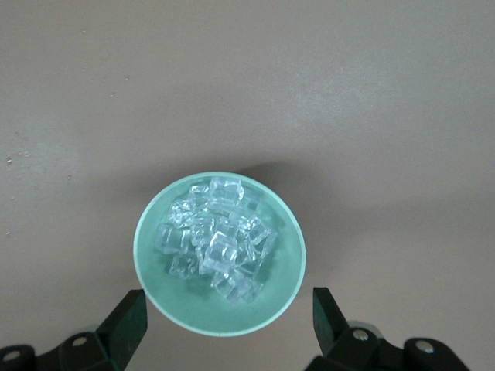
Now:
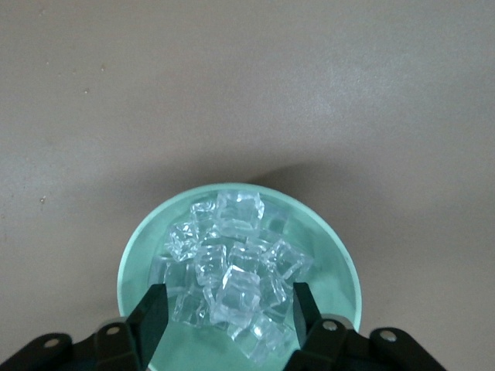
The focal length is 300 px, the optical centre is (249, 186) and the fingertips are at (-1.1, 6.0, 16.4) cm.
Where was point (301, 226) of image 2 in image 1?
[270, 207]
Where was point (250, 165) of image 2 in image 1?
[236, 160]
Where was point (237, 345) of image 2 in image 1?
[217, 289]
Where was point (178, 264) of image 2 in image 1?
[177, 230]
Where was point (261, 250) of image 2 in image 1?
[240, 223]
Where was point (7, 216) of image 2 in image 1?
[38, 188]
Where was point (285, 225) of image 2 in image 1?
[258, 206]
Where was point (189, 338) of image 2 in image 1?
[181, 289]
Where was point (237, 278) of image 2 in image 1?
[220, 241]
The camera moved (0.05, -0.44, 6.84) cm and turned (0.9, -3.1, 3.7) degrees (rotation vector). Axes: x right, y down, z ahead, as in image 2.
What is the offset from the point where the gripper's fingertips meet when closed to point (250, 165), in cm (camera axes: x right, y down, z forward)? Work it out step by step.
Same point in image 1: (236, 160)
Lens distortion: small
Without the rotation = (236, 160) rotated by (-0.9, 3.1, -3.7) degrees = (251, 165)
Disparity in x = 251 − 250 = 1 px, too small to triangulate
Estimated depth ≈ 20.4 cm
Right of the camera = (x − centre x) × depth / focal length = (250 − 249) × 20.4 / 300 = 0.1 cm
Down from the camera = (y − centre y) × depth / focal length = (165 − 186) × 20.4 / 300 = -1.4 cm
From the fingertips = (right, down, depth) − fingertips = (0.1, -1.4, 20.4) − (-1.1, 6.0, 16.4) = (1.2, -7.4, 4.0) cm
If I closed now, would that point be between the fingertips? no
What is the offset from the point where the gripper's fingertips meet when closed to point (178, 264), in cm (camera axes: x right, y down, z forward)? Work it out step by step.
Same point in image 1: (177, 230)
Lens distortion: small
Without the rotation = (177, 230) rotated by (-0.9, 3.1, -3.7) degrees = (197, 238)
Disparity in y = 238 − 264 = -26 px
Pixels from centre = 238 − 186 = 52 px
Depth = (focal length × move down − pixels from centre × move ahead) / disparity = (300 × (-0.44) − 52 × 6.84) / (-26) = (-132 − 355.68) / (-26) = -487.68 / (-26) = 18.8 cm
Right of the camera = (x − centre x) × depth / focal length = (178 − 249) × 18.8 / 300 = -4.4 cm
Down from the camera = (y − centre y) × depth / focal length = (264 − 186) × 18.8 / 300 = 4.9 cm
From the fingertips = (right, down, depth) − fingertips = (-4.4, 4.9, 18.8) − (-1.1, 6.0, 16.4) = (-3.3, -1.1, 2.4) cm
If I closed now, would that point be between the fingertips? no
